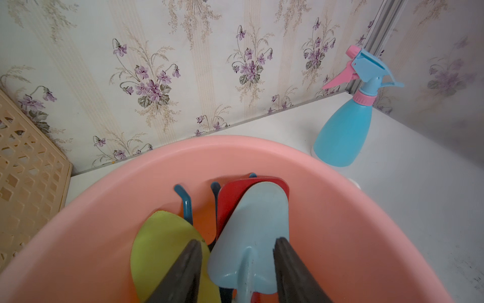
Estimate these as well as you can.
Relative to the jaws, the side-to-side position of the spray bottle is 7.5 inches to the right.
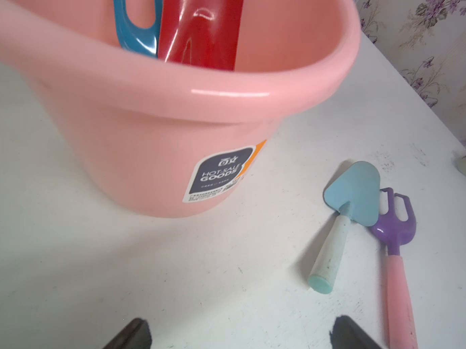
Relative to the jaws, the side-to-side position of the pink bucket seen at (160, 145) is 1.6 inches to the left.
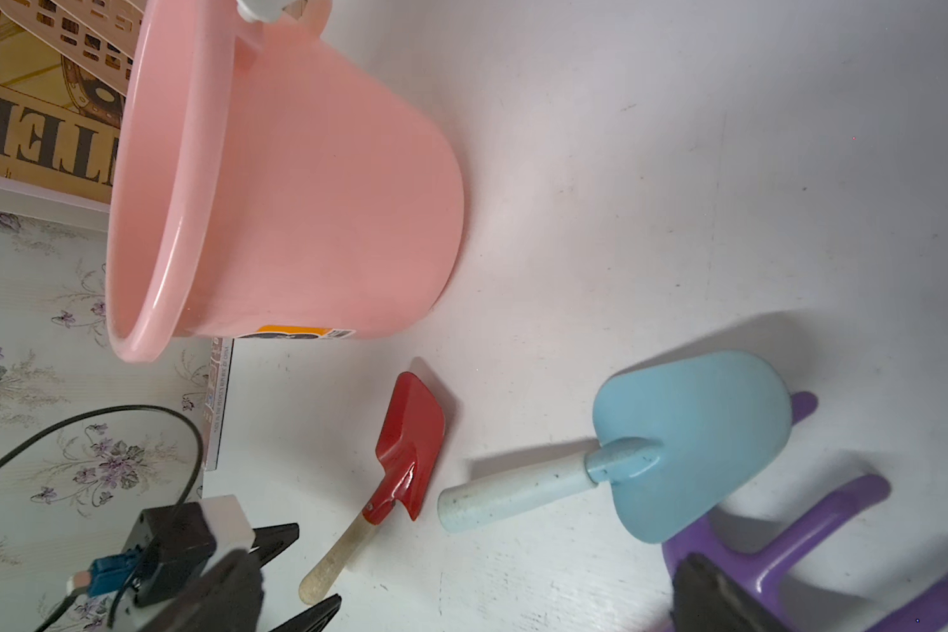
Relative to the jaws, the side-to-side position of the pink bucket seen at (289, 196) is 3.2 inches to the left.
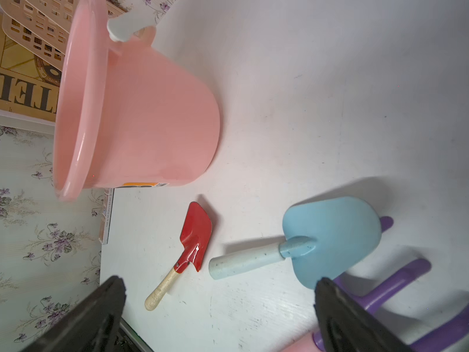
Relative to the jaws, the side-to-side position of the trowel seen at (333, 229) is 4.1 inches to the right.
